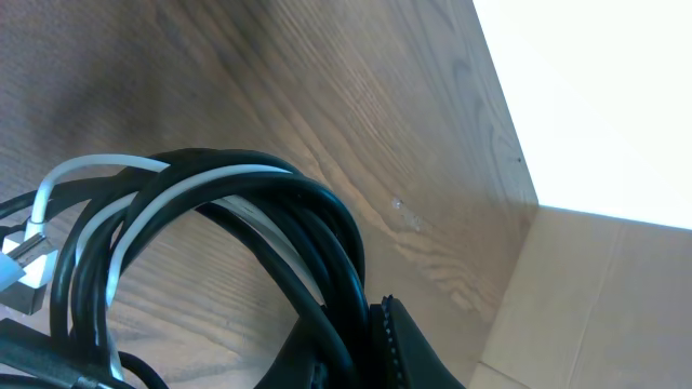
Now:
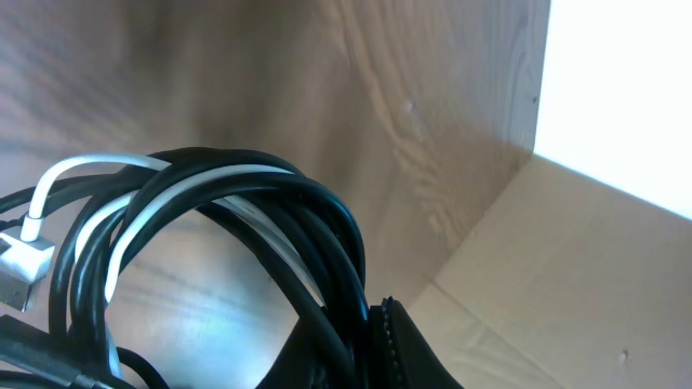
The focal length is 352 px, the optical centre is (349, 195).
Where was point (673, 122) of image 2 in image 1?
[653, 151]
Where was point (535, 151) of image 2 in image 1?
[541, 203]
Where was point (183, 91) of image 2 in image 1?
[193, 253]
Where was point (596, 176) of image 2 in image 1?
[608, 213]
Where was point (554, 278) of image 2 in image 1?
[605, 329]
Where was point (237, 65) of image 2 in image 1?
hidden
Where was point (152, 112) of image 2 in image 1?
[170, 278]
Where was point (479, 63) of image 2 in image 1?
[451, 148]
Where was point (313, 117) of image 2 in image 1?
hidden
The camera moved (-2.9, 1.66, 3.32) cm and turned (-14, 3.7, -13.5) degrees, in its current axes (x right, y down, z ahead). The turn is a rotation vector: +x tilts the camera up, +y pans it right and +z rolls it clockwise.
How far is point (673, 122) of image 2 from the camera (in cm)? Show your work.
In image 1: (653, 151)
Lens distortion: small
Corrected for the turn = (653, 151) rotated by (14, -3.7, 13.5) degrees = (637, 135)
Shift in x = 637 − 673 = -36 px
Pixels from centre = 637 − 349 = 288 px
Depth = (focal length × move right − pixels from centre × move ahead) / shift = (352 × (-2.9) − 288 × 3.32) / (-36) = (-1020.8 − 956.16) / (-36) = -1976.96 / (-36) = 54.9 cm
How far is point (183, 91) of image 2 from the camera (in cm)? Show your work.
In image 1: (193, 253)
Lens distortion: small
Corrected for the turn = (193, 253) rotated by (14, -3.7, 13.5) degrees = (165, 126)
Shift in y = 126 − 91 = 35 px
Pixels from centre = 126 − 195 = -69 px
Depth = (focal length × move down − pixels from centre × move ahead) / shift = (352 × 1.66 − (-69) × 3.32) / 35 = (584.32 − (-229.08)) / 35 = 813.4 / 35 = 23.2 cm
